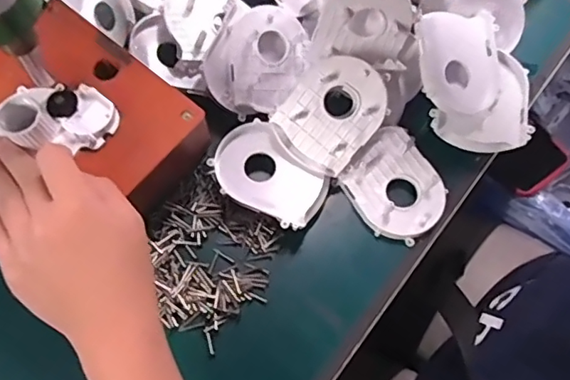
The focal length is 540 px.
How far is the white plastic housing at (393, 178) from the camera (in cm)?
40.9
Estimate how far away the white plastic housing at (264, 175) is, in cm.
39.9
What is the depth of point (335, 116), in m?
0.381
